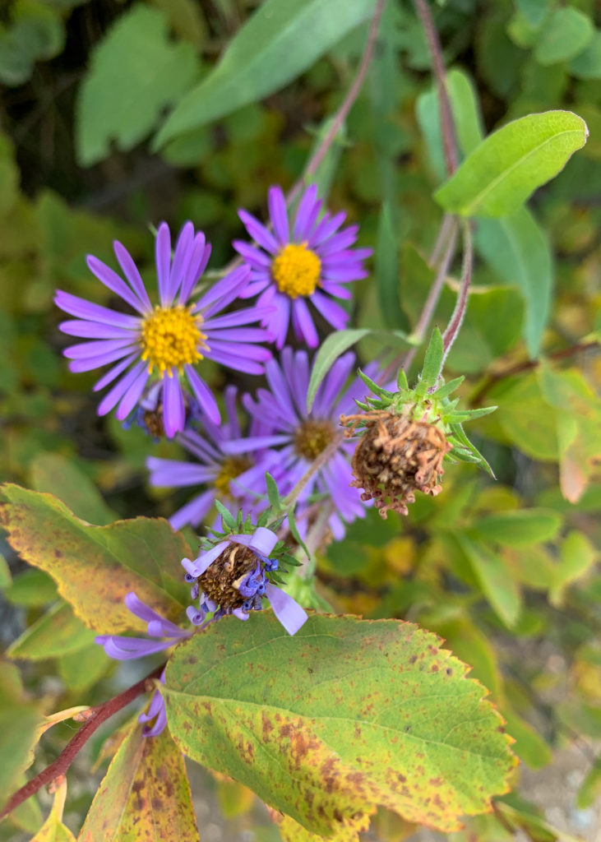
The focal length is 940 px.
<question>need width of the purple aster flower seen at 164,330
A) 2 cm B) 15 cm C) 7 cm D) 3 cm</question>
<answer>D</answer>
